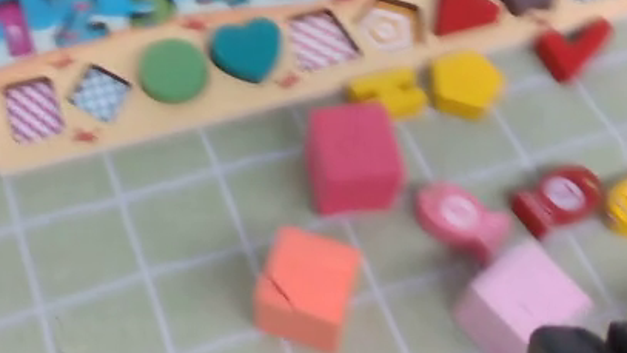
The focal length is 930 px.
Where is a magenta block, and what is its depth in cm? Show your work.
Pixel: (355, 162)
Edges: (348, 106), (361, 210)
Size in the image = √((361 - 348)² + (210 - 106)²) = 105 px
True size ≈ 4.9 cm
Distance from the camera = focal length × true size / size in the image = 930 × 4.9 / 105 = 43.4 cm
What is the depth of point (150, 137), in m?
0.46
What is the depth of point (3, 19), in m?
0.49
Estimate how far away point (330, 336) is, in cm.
38.6
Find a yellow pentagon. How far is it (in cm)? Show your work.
Pixel: (467, 84)
Edges: (432, 85), (502, 85)
Size in the image = 502 - 432 = 70 px
True size ≈ 3.6 cm
Distance from the camera = focal length × true size / size in the image = 930 × 3.6 / 70 = 47.8 cm
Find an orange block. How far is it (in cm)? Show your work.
Pixel: (304, 292)
Edges: (290, 339), (322, 237)
Size in the image = √((322 - 290)² + (339 - 237)²) = 107 px
True size ≈ 4.6 cm
Distance from the camera = focal length × true size / size in the image = 930 × 4.6 / 107 = 40.0 cm
